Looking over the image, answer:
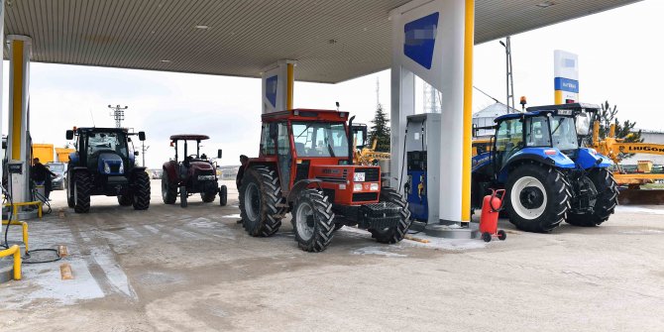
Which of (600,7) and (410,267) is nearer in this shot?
(410,267)

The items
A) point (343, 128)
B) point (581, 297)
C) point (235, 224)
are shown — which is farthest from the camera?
point (235, 224)

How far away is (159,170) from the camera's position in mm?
52781

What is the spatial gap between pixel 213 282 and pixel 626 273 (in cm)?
522

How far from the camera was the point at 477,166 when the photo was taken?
38.3ft

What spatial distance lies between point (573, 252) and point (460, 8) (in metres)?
4.72

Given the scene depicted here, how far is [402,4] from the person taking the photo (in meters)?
11.1

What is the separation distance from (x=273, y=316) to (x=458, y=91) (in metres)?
6.19

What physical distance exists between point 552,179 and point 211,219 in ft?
25.1

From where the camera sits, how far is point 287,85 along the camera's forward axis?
17703 millimetres

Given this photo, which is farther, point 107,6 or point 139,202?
point 139,202

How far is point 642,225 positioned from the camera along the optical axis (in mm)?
11172

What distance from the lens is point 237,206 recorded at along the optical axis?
51.7 feet

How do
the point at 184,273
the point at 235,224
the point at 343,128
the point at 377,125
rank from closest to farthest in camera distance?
the point at 184,273 → the point at 343,128 → the point at 235,224 → the point at 377,125

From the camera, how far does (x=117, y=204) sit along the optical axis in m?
16.5

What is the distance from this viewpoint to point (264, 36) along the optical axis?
1433 centimetres

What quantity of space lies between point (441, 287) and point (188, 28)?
34.1ft

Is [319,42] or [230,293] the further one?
[319,42]

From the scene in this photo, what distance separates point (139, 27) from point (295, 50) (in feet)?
16.2

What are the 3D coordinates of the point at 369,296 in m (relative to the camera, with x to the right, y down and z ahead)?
(0.39, 1.37, 5.29)

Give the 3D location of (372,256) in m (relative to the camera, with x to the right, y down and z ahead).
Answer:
(0.60, 1.35, 7.58)

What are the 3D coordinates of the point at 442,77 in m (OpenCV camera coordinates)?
(2.11, -1.68, 9.67)

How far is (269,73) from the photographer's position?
18.6m
